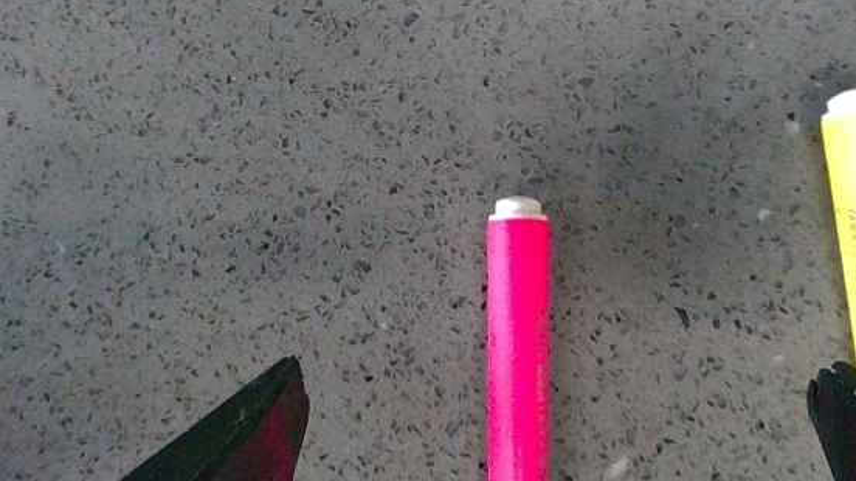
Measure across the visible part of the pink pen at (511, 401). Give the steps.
Real size ≈ 1.4 cm
Endpoints: (489, 401), (548, 401)
Size in pixels = 548 - 489 = 59 px
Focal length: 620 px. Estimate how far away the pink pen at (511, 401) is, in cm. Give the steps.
Depth = focal length · real size / size in pixels = 620 · 1.4 / 59 = 14.7 cm
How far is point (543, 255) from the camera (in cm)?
15.0
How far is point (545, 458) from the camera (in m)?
0.148
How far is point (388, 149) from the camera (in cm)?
16.7
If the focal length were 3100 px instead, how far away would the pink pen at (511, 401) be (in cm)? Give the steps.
Depth = focal length · real size / size in pixels = 3100 · 1.4 / 59 = 73.6 cm
